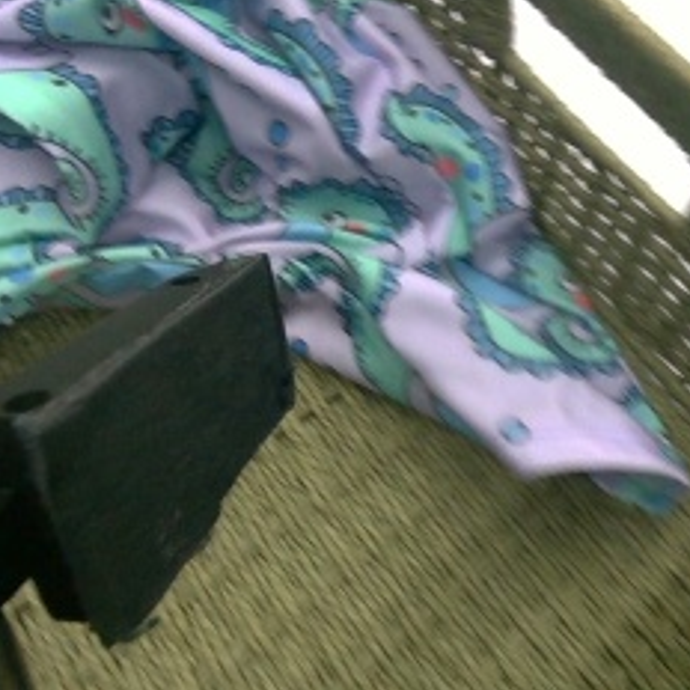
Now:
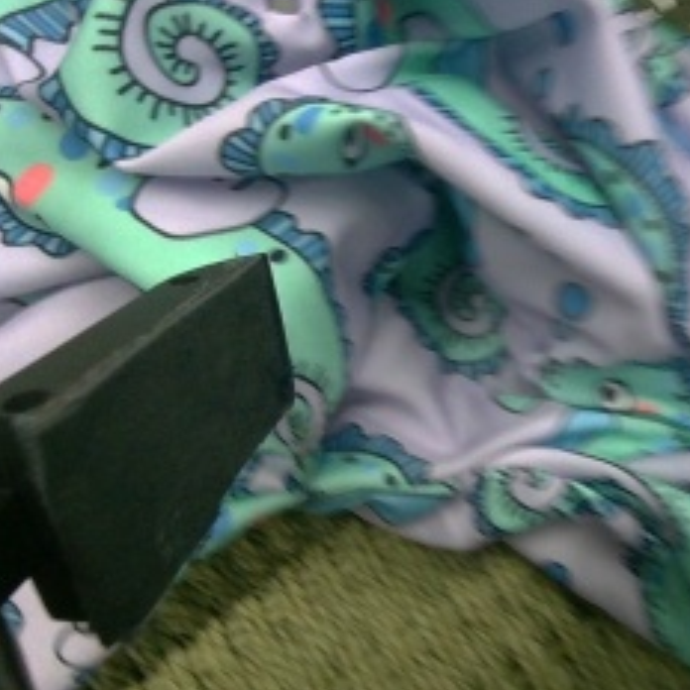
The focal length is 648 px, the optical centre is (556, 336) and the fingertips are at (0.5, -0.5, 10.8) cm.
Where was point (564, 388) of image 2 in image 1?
[294, 213]
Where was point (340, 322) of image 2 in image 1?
[114, 144]
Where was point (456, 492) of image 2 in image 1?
[205, 265]
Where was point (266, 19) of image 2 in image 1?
out of view
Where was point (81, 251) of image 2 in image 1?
out of view
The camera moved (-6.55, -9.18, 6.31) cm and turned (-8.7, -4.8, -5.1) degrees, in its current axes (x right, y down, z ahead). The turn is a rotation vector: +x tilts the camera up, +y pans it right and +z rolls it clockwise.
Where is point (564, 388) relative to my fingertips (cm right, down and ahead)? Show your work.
Match in image 1: (294, 213)
Lens distortion: small
Corrected for the turn = (294, 213) rotated by (8.7, 4.8, 5.1) degrees = (362, 91)
Parallax in y = 91 - 388 = -297 px
Pixels from centre = 91 - 336 = -245 px
Depth = (focal length × move down - pixels from centre × move ahead) / parallax = (648 × (-9.18) - (-245) × 6.31) / (-297) = (-5948.64 - (-1545.95)) / (-297) = -4402.69 / (-297) = 14.8 cm
Right of the camera = (x - centre x) × depth / focal length = (564 - 556) × 14.8 / 648 = 0.2 cm
Down from the camera = (y - centre y) × depth / focal length = (388 - 336) × 14.8 / 648 = 1.2 cm
From the fingertips = (right, down, depth) - fingertips = (0.2, 1.2, 14.8) - (0.5, -0.5, 10.8) = (-0.3, 1.7, 4.0) cm
Between the fingers? no
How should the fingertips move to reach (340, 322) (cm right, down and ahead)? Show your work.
Match in image 1: (114, 144)
Lens distortion: small
Corrected for the turn = (114, 144) rotated by (8.7, 4.8, 5.1) degrees = (188, 7)
Parallax in y = 7 - 322 = -315 px
Pixels from centre = 7 - 336 = -329 px
Depth = (focal length × move down - pixels from centre × move ahead) / parallax = (648 × (-9.18) - (-329) × 6.31) / (-315) = (-5948.64 - (-2075.99)) / (-315) = -3872.65 / (-315) = 12.3 cm
Right of the camera = (x - centre x) × depth / focal length = (340 - 556) × 12.3 / 648 = -4.1 cm
Down from the camera = (y - centre y) × depth / focal length = (322 - 336) × 12.3 / 648 = -0.3 cm
From the fingertips = (right, down, depth) - fingertips = (-4.1, -0.3, 12.3) - (0.5, -0.5, 10.8) = (-4.6, 0.2, 1.5) cm
Between the fingers? maybe
